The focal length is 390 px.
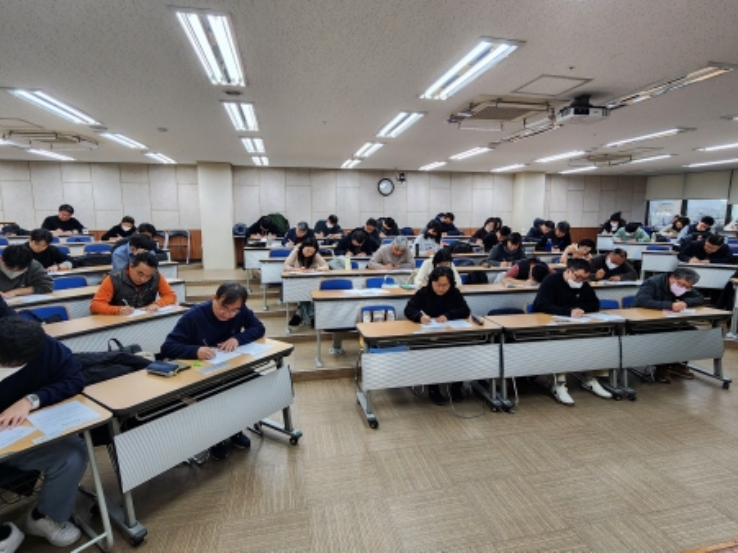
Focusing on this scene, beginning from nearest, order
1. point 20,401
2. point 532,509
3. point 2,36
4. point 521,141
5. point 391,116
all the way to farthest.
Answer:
1. point 20,401
2. point 532,509
3. point 2,36
4. point 391,116
5. point 521,141

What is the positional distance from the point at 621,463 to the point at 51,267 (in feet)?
23.9

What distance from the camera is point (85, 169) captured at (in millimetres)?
11624

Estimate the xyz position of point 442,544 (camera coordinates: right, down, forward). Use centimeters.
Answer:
(43, 155, 226)

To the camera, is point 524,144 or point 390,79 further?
point 524,144

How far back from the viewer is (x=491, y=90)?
4.54m

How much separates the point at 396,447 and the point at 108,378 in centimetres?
216

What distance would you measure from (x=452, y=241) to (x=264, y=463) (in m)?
8.45

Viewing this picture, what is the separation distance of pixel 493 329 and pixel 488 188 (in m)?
11.9

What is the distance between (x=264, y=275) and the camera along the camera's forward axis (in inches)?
269

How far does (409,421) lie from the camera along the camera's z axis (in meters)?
3.64

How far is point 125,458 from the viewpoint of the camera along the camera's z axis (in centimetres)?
218

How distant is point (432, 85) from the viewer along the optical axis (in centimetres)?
439

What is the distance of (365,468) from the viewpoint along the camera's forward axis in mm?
2948

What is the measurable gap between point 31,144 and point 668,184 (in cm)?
1940

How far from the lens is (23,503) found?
248 centimetres

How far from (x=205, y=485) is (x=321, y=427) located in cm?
105

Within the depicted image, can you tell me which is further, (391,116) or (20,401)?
(391,116)

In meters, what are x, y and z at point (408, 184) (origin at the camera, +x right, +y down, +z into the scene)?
(1.41, -3.26, 13.79)

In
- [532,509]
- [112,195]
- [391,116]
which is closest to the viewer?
[532,509]

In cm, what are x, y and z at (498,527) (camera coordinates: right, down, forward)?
(79, 153, 237)

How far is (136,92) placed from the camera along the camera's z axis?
4.71 metres

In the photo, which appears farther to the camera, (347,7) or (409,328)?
(409,328)
